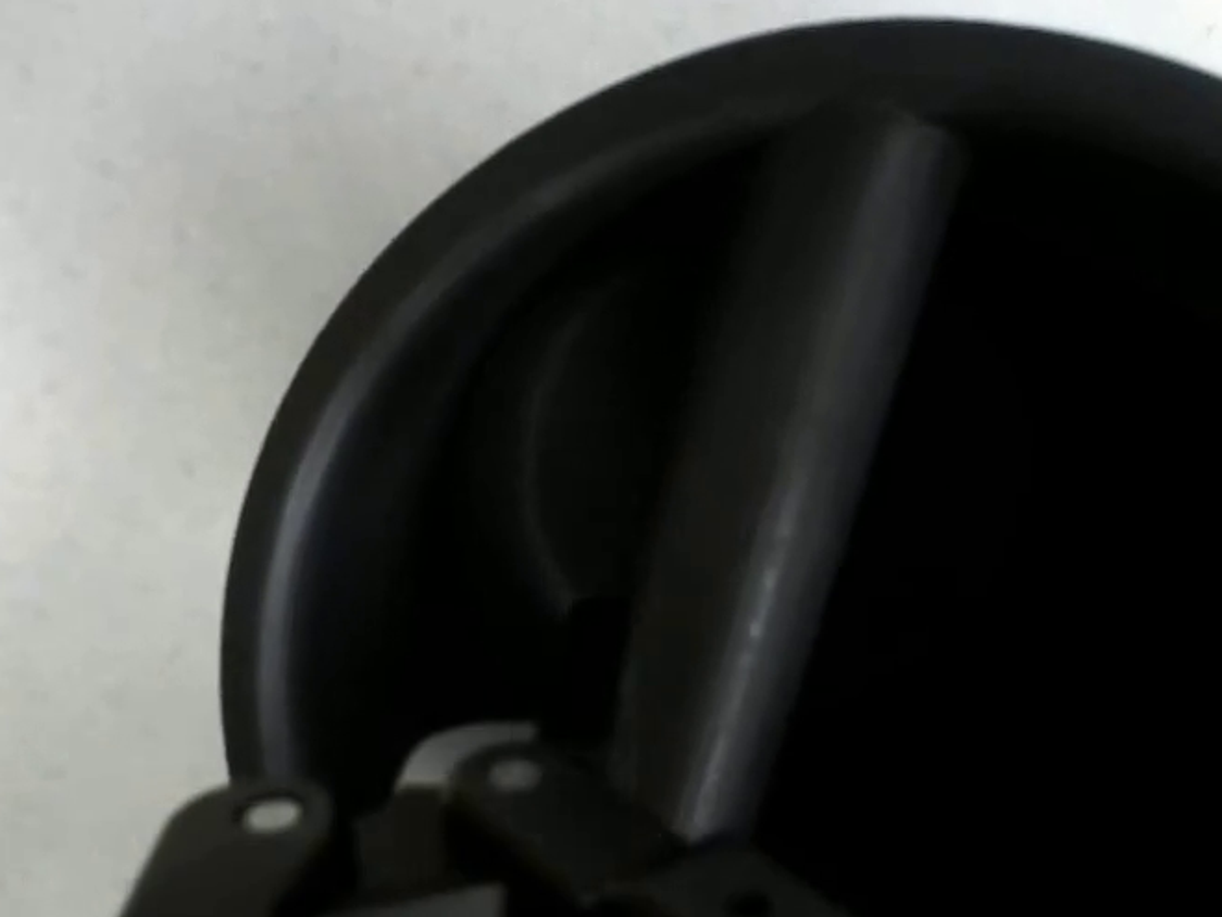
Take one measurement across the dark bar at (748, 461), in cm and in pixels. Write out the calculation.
Real size ≈ 2.2 cm
Edge pixels: (682, 440), (859, 496)
Apparent size = √((859 − 682)² + (496 − 440)²) = 186 px
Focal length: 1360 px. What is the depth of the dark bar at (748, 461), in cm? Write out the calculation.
Depth = focal length × real size / apparent size = 1360 × 2.2 / 186 = 16.1 cm
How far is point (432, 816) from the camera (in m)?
0.115
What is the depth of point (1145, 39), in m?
0.297
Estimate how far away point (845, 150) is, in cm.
15.3
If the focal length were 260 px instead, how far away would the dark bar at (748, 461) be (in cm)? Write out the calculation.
Depth = focal length × real size / apparent size = 260 × 2.2 / 186 = 3.1 cm
